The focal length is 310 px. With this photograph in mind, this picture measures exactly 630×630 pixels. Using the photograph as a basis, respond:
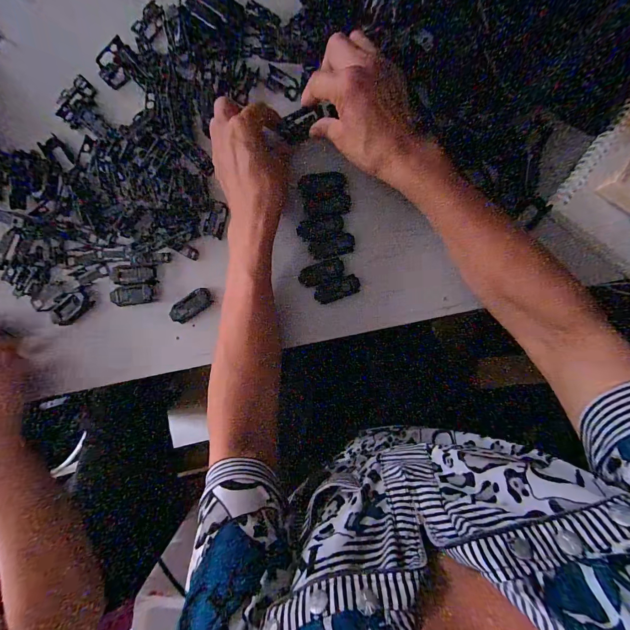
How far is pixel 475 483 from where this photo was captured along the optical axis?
236mm

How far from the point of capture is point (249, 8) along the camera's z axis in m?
0.329

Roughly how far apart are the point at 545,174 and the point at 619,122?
0.291 feet

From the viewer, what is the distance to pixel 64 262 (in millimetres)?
351

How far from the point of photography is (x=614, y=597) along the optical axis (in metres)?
0.142

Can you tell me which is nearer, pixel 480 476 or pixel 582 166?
pixel 480 476

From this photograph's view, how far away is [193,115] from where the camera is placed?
339 millimetres

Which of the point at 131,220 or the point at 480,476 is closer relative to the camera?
the point at 480,476

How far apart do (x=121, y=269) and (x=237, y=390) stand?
7.93 inches

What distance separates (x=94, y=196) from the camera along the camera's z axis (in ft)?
1.128

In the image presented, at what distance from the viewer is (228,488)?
24.4cm

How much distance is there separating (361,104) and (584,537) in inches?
12.95

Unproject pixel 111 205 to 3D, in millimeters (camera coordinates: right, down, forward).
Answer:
(-228, -123, 343)

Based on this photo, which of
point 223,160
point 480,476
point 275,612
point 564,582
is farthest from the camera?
point 223,160

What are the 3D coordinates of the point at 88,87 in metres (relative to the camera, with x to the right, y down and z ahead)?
(-0.257, -0.258, 0.346)

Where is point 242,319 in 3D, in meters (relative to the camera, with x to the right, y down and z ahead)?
(-0.068, 0.004, 0.287)

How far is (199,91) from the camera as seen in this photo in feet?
1.109

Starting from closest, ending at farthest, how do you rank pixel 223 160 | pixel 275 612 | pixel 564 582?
pixel 564 582
pixel 275 612
pixel 223 160

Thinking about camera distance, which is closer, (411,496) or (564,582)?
(564,582)

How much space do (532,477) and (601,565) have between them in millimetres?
60

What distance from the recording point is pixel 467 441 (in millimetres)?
324

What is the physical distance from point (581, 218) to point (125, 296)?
50.7 cm

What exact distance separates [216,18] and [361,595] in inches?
20.38
